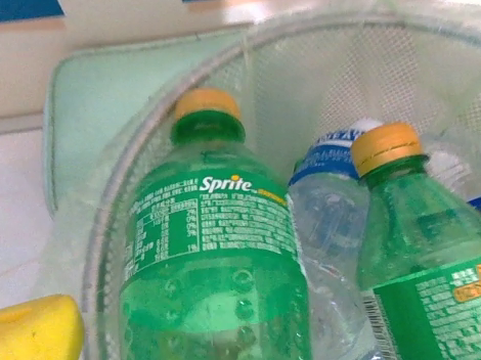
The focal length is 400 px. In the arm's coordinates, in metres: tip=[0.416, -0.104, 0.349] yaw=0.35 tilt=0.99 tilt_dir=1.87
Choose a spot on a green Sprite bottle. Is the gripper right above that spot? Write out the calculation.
Green Sprite bottle: pixel (207, 267)
Where the gripper would land: (274, 335)
Offset right in the picture ≈ -0.021 m
Offset up in the picture ≈ 0.018 m
Picture right, in the arm's axes = (cos(yaw), sin(yaw)) = (cos(0.35), sin(0.35)) = (0.939, 0.343)
Picture up, in the arm's axes = (-sin(yaw), cos(yaw)) = (-0.343, 0.939)
Move = offset right × picture right + offset up × picture up = -0.021 × (0.939, 0.343) + 0.018 × (-0.343, 0.939) = (-0.026, 0.010) m
Target = tip + move = (0.416, -0.104) + (-0.026, 0.010) = (0.390, -0.094) m
Distance to move = √((-0.026)² + 0.010²) = 0.028 m
Lined up (within 0.02 m)? 0.028 ≥ 0.02, so no
